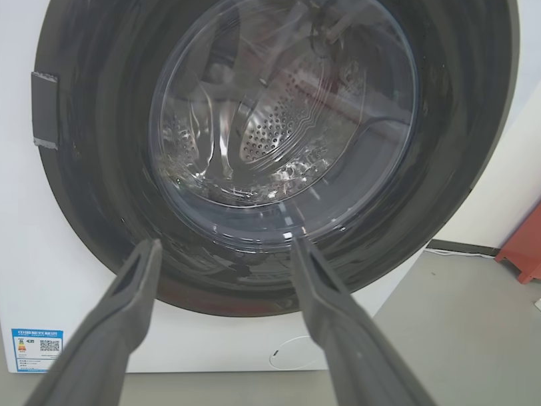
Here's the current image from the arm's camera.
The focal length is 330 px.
Depth of the point at column 92, row 182 from the viewer?
A: 55.3cm
B: 107.6cm
C: 28.5cm
Answer: C: 28.5cm
Is the point at column 512, row 300 or the point at column 289, row 43 the nearer one?
A: the point at column 289, row 43
B: the point at column 512, row 300
Answer: A: the point at column 289, row 43
How far are the point at column 526, row 354 and the point at column 512, row 300 from each other?
A: 163.2cm
B: 45.4cm
C: 23.9cm
D: 86.0cm
Answer: C: 23.9cm
Need depth of the point at column 400, row 235 from the camera.
A: 24.0cm
B: 44.8cm
Answer: B: 44.8cm
Is the point at column 412, row 202 more remote from the camera than the point at column 526, row 354?
A: No
B: Yes
Answer: A: No
Taking 30cm as the threshold, is the point at column 301, row 212 beyond it from the camera?
A: Yes
B: No
Answer: A: Yes
